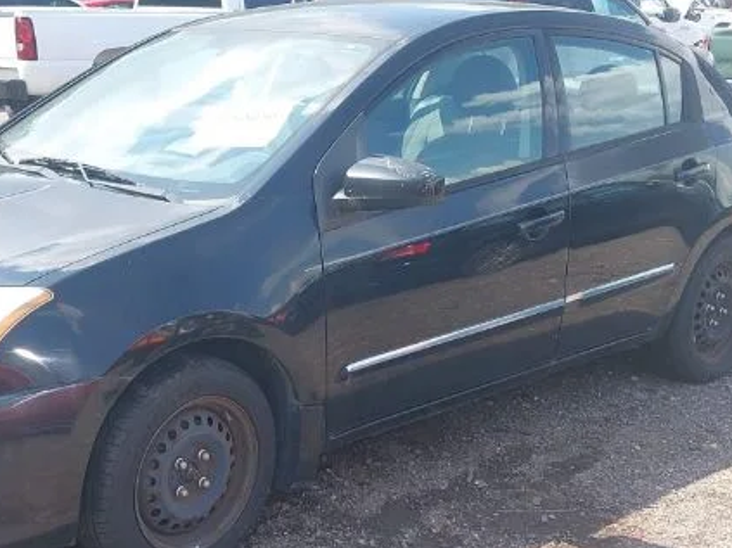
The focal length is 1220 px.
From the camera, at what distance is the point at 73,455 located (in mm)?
3303

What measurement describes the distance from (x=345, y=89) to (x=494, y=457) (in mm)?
1619

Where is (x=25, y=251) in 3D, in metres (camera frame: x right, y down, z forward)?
(-1.00, -0.07, 3.51)

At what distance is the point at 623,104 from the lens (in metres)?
5.19

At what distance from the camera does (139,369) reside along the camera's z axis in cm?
341

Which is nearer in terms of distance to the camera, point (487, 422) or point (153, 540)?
point (153, 540)

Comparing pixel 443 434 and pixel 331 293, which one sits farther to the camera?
pixel 443 434

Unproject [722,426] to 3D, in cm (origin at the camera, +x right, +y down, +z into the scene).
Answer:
(150, 65, 532)

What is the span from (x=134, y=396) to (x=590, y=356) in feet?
7.60

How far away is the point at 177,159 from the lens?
4119 mm

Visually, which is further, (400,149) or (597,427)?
(597,427)

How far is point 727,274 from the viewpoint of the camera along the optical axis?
584 centimetres

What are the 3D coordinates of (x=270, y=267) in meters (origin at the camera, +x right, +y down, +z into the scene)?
(-0.29, -0.02, 3.76)

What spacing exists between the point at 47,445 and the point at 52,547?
13.2 inches

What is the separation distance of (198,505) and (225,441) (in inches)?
8.4

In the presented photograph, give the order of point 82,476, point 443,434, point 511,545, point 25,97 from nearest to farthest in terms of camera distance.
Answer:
point 82,476, point 511,545, point 443,434, point 25,97

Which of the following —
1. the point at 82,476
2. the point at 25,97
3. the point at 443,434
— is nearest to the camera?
the point at 82,476

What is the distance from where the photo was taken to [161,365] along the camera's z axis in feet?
11.6

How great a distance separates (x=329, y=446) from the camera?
13.4 feet

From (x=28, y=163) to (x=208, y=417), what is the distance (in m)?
1.31

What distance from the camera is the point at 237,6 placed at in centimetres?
1451

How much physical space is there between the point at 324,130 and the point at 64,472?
1433 millimetres

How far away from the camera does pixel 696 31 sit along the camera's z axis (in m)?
20.9
